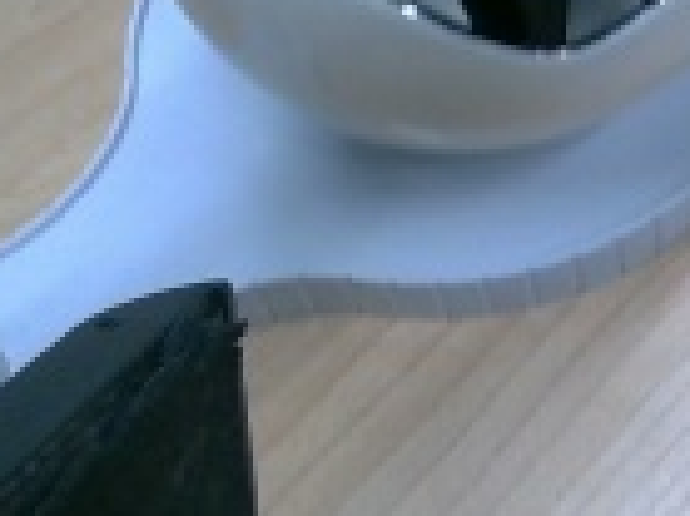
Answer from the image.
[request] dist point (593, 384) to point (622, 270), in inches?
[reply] ~1.1 inches
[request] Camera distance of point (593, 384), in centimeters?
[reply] ~22.7 centimeters
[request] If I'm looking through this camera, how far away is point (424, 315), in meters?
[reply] ~0.245 meters
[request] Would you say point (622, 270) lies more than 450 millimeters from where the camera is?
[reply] No
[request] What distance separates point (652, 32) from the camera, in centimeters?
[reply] ~19.0 centimeters
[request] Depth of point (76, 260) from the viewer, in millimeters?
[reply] ~262 millimeters
